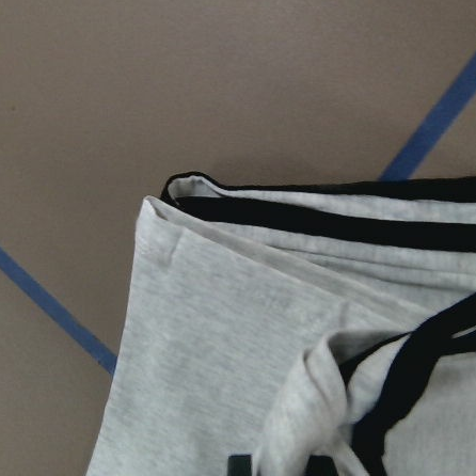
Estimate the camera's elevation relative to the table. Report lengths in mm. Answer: The camera is at 219 millimetres.
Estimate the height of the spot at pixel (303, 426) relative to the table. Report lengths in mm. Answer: Its height is 57 millimetres.
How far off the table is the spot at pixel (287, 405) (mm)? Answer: It's 53 millimetres up.
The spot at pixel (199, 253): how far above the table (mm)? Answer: It's 17 millimetres up.
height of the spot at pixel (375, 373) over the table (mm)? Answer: Its height is 29 millimetres.
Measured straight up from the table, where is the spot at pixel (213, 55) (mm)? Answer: Its height is 0 millimetres.
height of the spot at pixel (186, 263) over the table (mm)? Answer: Its height is 16 millimetres.
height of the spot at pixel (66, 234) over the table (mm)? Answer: Its height is 0 millimetres.
